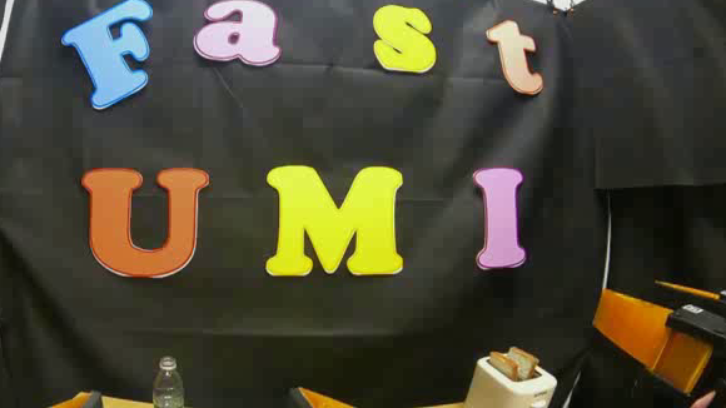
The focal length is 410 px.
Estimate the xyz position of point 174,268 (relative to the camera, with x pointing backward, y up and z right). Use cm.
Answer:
(-81.2, -16.7, -41.8)

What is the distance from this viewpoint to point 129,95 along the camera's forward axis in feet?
2.68

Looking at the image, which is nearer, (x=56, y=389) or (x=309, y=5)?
(x=56, y=389)

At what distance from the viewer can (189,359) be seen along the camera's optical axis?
781 mm

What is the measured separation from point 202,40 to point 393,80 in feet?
1.64

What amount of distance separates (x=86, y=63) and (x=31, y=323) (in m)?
0.78

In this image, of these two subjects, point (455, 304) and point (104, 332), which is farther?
point (455, 304)

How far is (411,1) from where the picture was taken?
1.04 metres

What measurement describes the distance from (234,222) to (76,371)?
58.3 centimetres

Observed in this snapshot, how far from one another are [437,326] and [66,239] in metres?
0.94

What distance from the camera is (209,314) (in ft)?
2.67

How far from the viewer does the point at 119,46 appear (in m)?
0.81

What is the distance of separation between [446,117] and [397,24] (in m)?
0.31

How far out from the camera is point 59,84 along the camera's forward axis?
0.75 m

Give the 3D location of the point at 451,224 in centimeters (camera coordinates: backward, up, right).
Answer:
(-101.1, -5.6, 23.1)

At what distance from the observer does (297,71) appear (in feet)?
3.07

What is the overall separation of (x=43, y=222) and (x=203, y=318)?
1.552 ft

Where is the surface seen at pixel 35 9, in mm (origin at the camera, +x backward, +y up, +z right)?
(-727, 684, -852)

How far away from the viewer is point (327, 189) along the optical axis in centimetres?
93.7

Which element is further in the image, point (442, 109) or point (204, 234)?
point (442, 109)

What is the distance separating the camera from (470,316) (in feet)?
3.23
